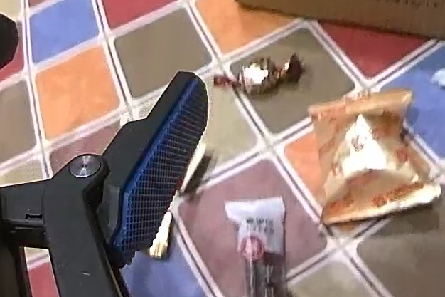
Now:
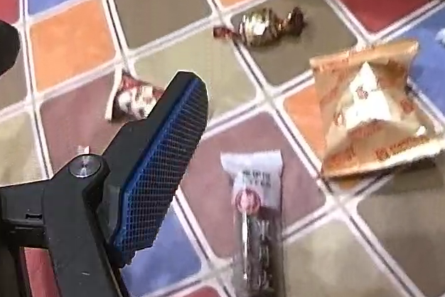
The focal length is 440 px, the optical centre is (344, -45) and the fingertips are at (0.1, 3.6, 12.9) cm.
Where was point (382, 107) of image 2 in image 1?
[378, 157]
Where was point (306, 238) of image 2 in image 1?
[309, 280]
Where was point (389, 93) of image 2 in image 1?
[385, 143]
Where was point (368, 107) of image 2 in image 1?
[364, 158]
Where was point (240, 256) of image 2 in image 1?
out of view
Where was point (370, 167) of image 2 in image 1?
[368, 213]
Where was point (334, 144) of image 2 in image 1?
[332, 193]
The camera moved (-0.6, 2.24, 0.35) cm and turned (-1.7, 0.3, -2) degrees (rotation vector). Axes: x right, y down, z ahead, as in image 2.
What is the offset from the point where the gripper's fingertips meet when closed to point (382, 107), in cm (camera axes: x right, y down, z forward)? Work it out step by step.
Same point in image 1: (378, 157)
Lens distortion: too large to triangulate
Depth: about 20.5 cm
Right of the camera: about 1.9 cm
Down from the camera: about 7.4 cm
Offset = (right, down, depth) - fingertips = (1.9, 7.4, 20.5) - (0.1, 3.6, 12.9) = (1.8, 3.8, 7.6) cm
Between the fingers? no
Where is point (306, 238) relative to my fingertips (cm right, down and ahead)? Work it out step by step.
Same point in image 1: (309, 280)
Lens distortion: too large to triangulate
Depth: about 18.3 cm
Right of the camera: about -1.9 cm
Down from the camera: about 13.9 cm
Offset = (right, down, depth) - fingertips = (-1.9, 13.9, 18.3) - (0.1, 3.6, 12.9) = (-2.0, 10.3, 5.4) cm
Between the fingers? no
